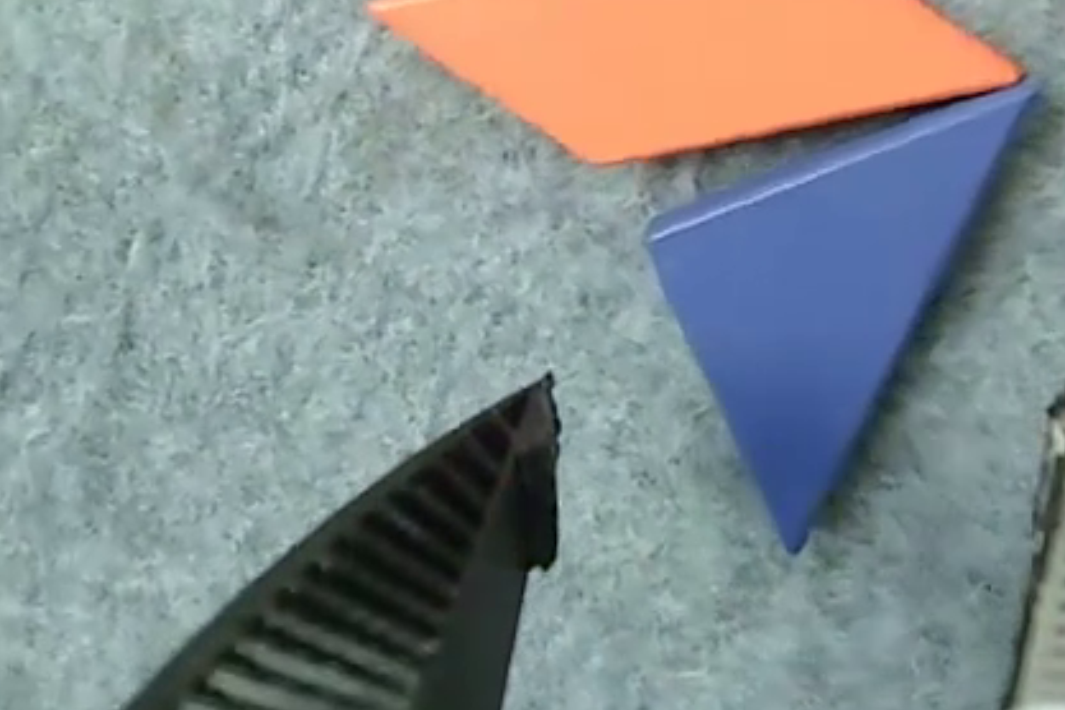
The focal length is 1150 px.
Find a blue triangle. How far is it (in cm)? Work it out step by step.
Location: (803, 271)
Opposite edges: (692, 204), (917, 319)
Span in the image = √((917 − 692)² + (319 − 204)²) = 253 px
Physical span ≈ 3.0 cm
Distance from the camera = focal length × physical span / span in the image = 1150 × 3.0 / 253 = 13.6 cm
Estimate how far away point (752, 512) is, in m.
0.156
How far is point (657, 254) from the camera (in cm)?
13.8
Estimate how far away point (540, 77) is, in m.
0.134
